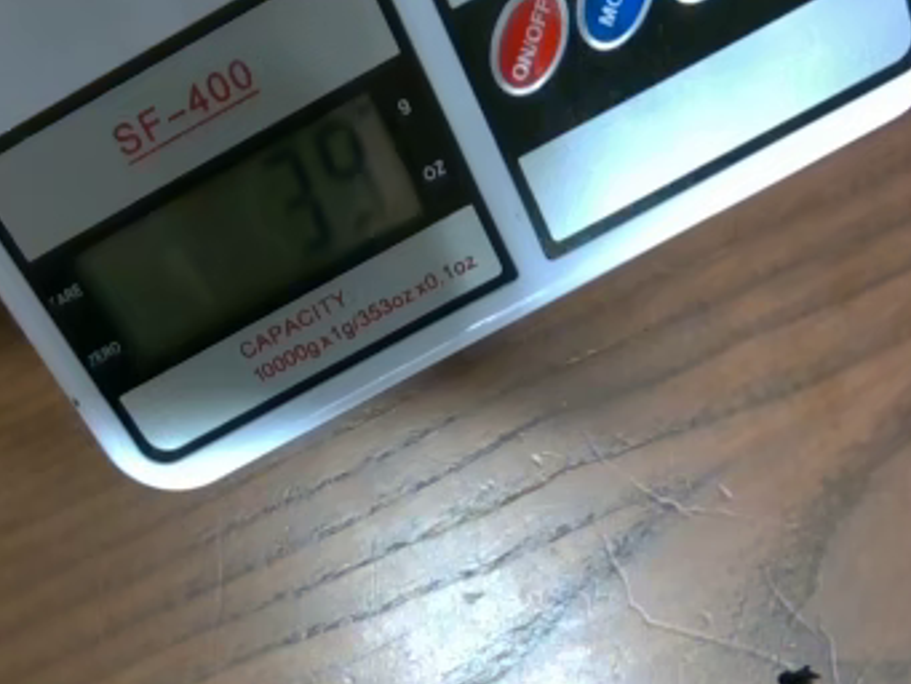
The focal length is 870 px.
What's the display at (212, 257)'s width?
2.1 centimetres
